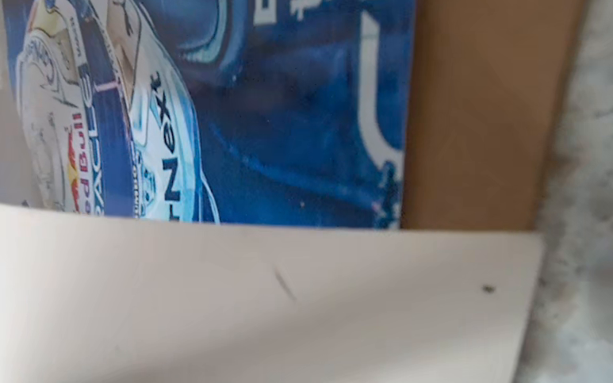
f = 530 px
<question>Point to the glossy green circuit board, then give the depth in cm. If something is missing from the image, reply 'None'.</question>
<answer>None</answer>
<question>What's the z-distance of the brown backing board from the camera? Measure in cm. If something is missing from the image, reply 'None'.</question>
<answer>8.4 centimetres</answer>
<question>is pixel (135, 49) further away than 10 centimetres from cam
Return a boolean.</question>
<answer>true</answer>
